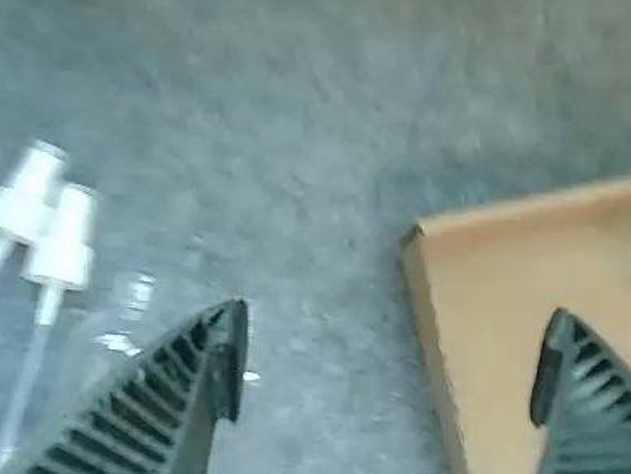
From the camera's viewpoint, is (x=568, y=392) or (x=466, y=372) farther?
(x=466, y=372)

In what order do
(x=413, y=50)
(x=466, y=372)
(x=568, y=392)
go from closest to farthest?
(x=568, y=392)
(x=466, y=372)
(x=413, y=50)

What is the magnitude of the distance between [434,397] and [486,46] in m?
0.161

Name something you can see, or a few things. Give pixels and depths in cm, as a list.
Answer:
- cardboard box (531, 283): 31.5 cm

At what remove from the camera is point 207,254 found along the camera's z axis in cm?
31.2

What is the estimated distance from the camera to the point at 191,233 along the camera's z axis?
1.028ft

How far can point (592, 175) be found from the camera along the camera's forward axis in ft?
1.077

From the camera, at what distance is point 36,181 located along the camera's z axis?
11.72 inches

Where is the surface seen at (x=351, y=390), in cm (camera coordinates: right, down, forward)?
(1.5, 6.3, 30.5)

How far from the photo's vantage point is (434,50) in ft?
1.099

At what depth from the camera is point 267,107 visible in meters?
0.326

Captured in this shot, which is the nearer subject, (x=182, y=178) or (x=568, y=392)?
(x=568, y=392)

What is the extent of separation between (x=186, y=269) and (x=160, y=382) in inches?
8.09

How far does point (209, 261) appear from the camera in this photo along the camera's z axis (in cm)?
31.2

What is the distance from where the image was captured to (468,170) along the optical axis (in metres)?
0.325

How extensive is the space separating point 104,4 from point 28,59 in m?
0.043

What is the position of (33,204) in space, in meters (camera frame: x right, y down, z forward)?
(-0.115, -0.013, 0.295)

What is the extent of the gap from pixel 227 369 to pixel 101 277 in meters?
0.205
